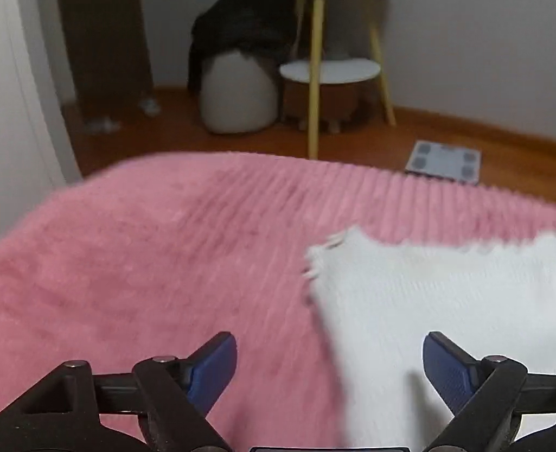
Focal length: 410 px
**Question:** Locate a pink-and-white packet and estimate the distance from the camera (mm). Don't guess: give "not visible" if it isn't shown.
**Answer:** not visible

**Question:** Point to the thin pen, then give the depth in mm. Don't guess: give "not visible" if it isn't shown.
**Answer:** not visible

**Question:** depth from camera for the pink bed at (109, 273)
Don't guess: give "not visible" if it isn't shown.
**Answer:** 310 millimetres

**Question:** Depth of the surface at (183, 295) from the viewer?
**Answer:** 285 millimetres

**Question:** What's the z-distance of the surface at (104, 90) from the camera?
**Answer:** 2559 millimetres

